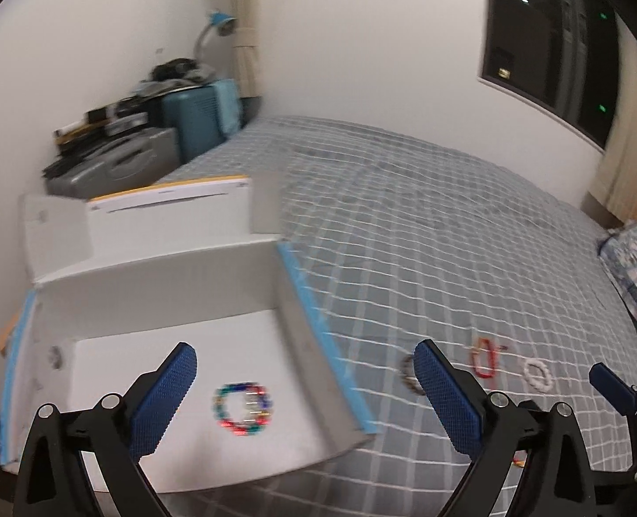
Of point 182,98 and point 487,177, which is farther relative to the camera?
point 487,177

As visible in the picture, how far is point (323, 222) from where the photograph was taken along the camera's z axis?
582 millimetres

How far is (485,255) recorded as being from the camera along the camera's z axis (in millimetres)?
575

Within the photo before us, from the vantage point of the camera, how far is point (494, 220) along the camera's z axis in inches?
29.18

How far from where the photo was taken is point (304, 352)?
275 mm

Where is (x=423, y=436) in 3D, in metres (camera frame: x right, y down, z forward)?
(0.129, 0.209, 0.253)

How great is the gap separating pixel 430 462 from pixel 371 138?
1.07 metres

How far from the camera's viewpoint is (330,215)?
614 millimetres

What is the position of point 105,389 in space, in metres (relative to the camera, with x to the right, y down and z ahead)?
(-0.267, 0.162, 0.231)

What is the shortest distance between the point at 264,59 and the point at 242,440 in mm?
1354

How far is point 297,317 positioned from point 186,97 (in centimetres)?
89.2

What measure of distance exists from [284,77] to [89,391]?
1.29 meters

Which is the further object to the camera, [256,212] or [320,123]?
[320,123]

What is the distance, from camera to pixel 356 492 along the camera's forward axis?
0.20m

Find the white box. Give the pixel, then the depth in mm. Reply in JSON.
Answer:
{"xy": [165, 265], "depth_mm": 267}

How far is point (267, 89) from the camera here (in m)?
1.08

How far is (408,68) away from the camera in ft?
2.87

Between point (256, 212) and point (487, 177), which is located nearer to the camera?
point (256, 212)
